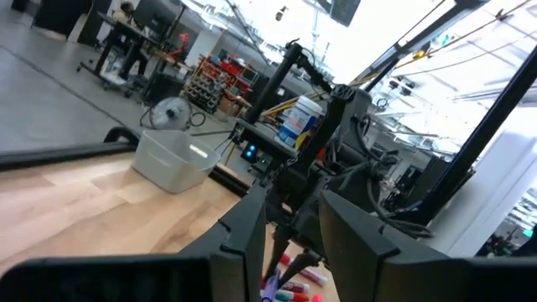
what's the forward distance to the purple marker from the fingertips along the gripper's axis
Report lengths in cm.
=> 25.3
Sideways adjustment for the purple marker in cm? Positive means right.
=> -1.0
